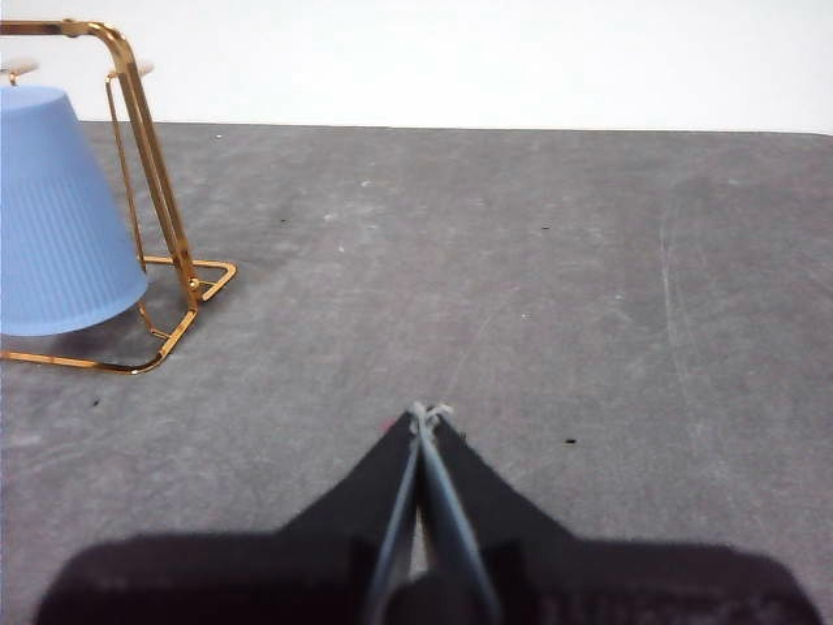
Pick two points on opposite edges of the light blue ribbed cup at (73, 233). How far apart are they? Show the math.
True size ≈ 10.8 cm
Edge pixels: (73, 111), (73, 330)
Size in the image = 330 - 111 = 219 px
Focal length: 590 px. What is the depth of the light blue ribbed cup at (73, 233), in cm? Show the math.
Distance = focal length * true size / size in the image = 590 * 10.8 / 219 = 29.1 cm
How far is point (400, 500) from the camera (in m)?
0.093
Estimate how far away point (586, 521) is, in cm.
24.9
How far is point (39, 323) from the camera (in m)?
0.288
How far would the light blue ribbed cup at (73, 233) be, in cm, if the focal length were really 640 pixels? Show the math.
Distance = focal length * true size / size in the image = 640 * 10.8 / 219 = 31.6 cm
